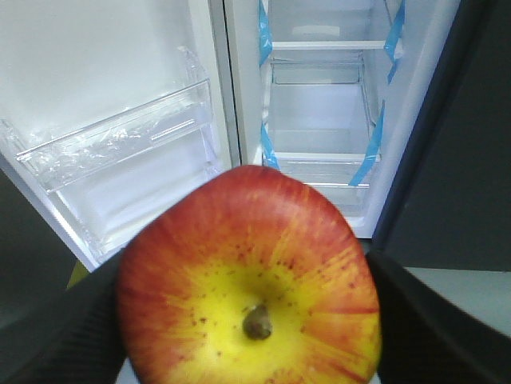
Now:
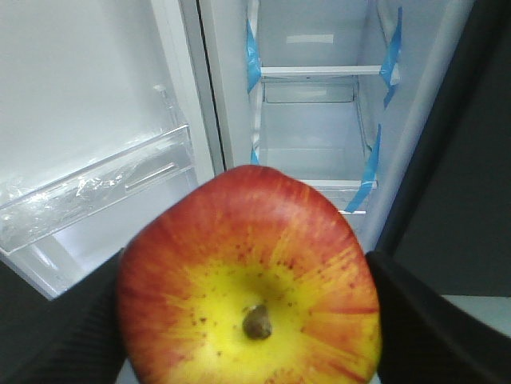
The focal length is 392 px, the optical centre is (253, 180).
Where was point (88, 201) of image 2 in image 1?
[118, 149]
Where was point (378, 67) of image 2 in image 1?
[383, 42]
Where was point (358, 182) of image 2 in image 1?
[363, 156]
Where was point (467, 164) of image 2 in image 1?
[464, 131]
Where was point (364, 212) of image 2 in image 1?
[367, 185]
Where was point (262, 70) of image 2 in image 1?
[273, 44]
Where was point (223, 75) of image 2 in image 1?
[238, 43]
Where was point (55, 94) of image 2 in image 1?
[91, 48]
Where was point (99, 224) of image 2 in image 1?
[122, 180]
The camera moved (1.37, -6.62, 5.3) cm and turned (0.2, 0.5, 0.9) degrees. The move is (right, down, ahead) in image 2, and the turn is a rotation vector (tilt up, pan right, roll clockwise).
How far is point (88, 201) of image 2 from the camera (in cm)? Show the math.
In image 1: (118, 149)
Lens distortion: small
With the camera's turn undone = (118, 149) rotated by (-0.2, -0.5, -0.9) degrees = (114, 152)
Disparity in y = 152 - 201 = -49 px
Pixels from centre = 152 - 180 = -28 px
Depth = (focal length × move down - pixels from centre × move ahead) / disparity = (392 × (-6.62) - (-28) × 5.3) / (-49) = (-2595.04 - (-148.4)) / (-49) = -2446.64 / (-49) = 49.9 cm
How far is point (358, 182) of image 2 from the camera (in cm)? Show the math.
In image 1: (363, 156)
Lens distortion: small
With the camera's turn undone = (363, 156) rotated by (-0.2, -0.5, -0.9) degrees = (359, 156)
Disparity in y = 156 - 182 = -26 px
Pixels from centre = 156 - 180 = -24 px
Depth = (focal length × move down - pixels from centre × move ahead) / disparity = (392 × (-6.62) - (-24) × 5.3) / (-26) = (-2595.04 - (-127.2)) / (-26) = -2467.84 / (-26) = 94.9 cm
